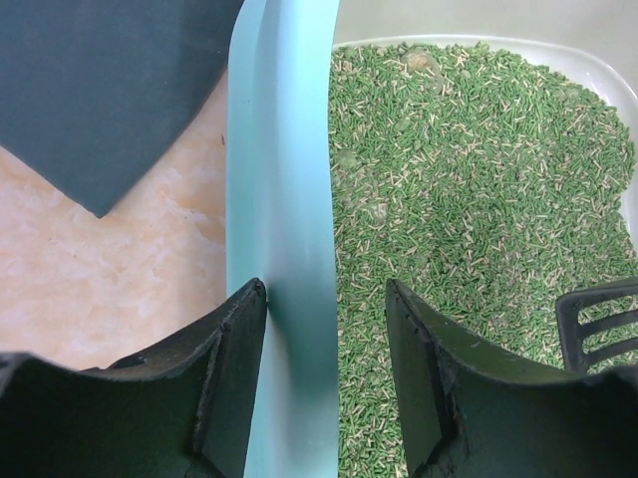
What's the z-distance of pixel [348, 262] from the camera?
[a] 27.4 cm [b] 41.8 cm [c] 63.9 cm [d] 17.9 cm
[a]
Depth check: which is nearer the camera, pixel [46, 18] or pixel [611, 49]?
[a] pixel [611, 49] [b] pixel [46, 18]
[b]
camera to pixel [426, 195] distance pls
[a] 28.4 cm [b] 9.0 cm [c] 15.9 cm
[a]
